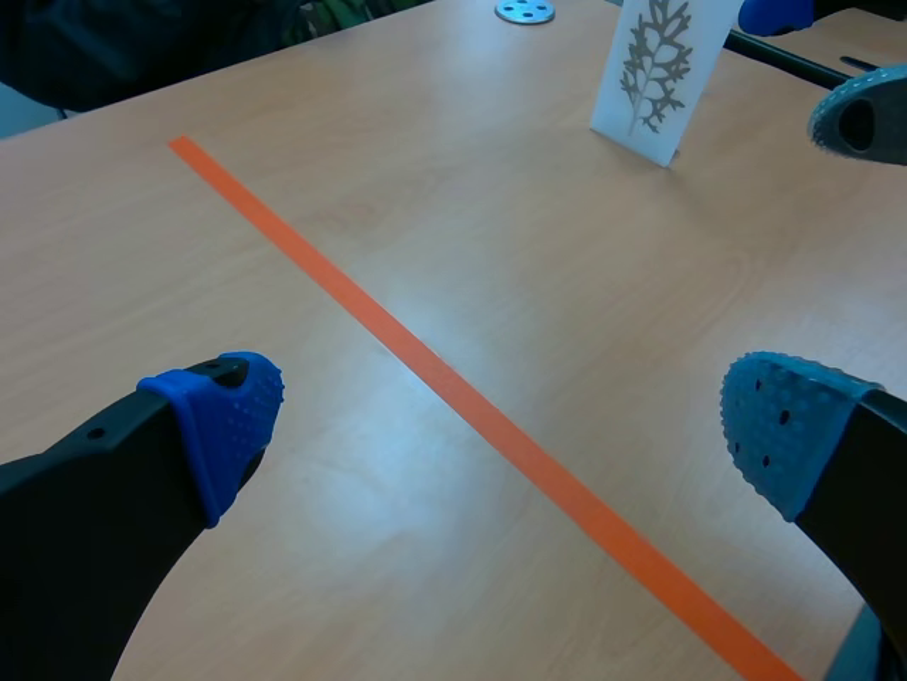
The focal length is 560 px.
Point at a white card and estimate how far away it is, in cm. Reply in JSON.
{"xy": [666, 48], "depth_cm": 41.9}
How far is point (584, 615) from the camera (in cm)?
26.5
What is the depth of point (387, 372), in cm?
34.2
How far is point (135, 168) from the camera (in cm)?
44.7
